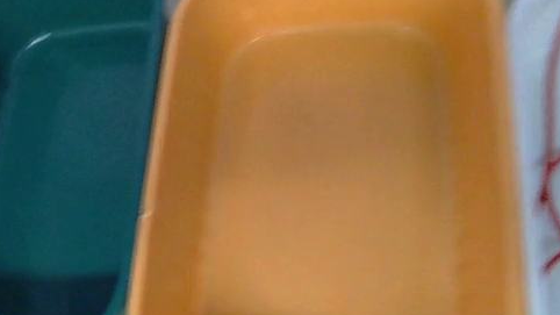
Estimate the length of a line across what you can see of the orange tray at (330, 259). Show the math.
Real size: about 16.4 cm
Edges: (145, 196), (515, 196)
Size in pixels = 515 - 145 = 370 px
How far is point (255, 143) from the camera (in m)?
0.28
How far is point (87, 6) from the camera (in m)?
0.32
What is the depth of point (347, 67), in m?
0.28
